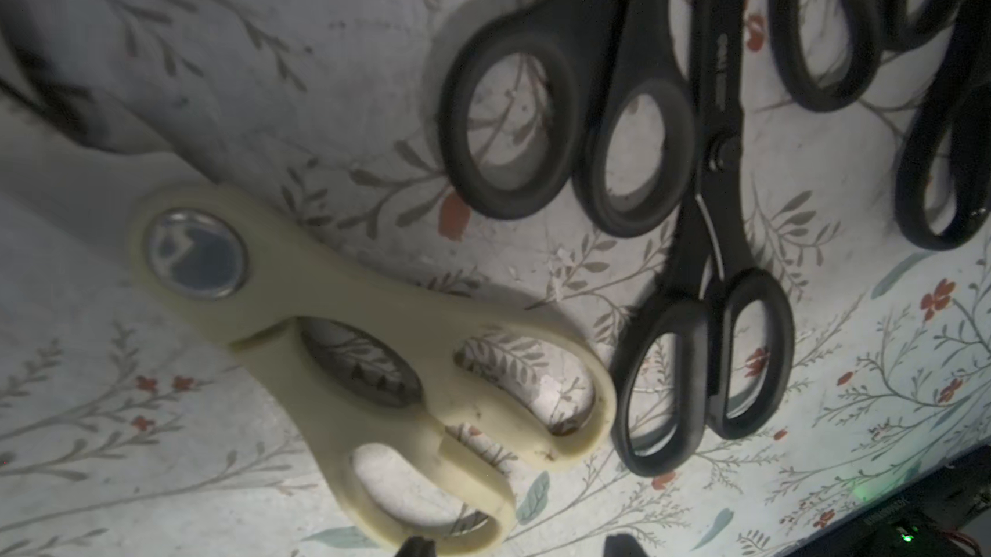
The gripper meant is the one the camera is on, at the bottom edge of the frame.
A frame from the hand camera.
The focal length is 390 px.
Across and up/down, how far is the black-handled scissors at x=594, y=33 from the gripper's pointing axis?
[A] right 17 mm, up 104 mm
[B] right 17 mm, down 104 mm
[A] right 17 mm, up 104 mm
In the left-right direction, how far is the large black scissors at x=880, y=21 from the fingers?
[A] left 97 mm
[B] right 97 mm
[B] right 97 mm
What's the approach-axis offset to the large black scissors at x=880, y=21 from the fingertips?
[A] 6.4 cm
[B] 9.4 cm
[A] 6.4 cm
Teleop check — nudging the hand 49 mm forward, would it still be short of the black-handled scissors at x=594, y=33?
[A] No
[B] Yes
[A] No
